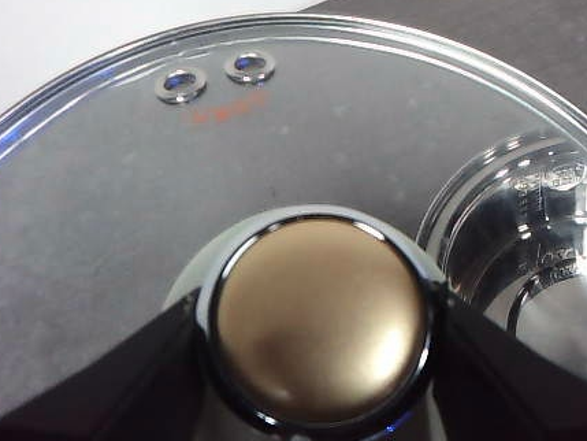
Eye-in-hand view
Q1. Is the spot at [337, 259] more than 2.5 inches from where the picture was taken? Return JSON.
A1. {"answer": true}

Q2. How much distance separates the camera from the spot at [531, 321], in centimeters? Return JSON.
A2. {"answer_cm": 41}

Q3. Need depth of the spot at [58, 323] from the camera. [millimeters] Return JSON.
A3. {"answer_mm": 505}

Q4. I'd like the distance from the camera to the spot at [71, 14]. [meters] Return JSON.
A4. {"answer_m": 0.74}

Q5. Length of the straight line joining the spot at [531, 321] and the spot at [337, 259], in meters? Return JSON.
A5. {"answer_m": 0.34}

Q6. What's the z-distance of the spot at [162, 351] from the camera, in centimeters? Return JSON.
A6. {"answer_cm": 10}

